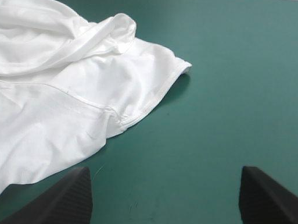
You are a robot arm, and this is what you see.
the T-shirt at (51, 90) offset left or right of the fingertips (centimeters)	left 15
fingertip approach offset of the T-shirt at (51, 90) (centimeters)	26
